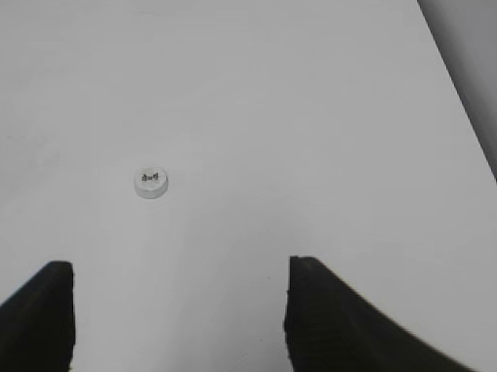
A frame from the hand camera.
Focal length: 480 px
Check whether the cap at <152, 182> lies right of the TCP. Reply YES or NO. NO
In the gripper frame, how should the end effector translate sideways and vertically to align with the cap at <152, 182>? left: 0.021 m, then down: 0.088 m
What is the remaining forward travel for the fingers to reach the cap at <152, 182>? 0.287 m
